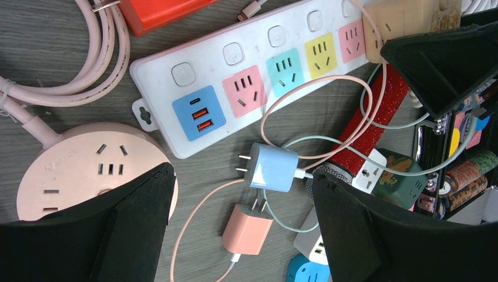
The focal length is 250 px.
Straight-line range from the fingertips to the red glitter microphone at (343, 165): 17 cm.
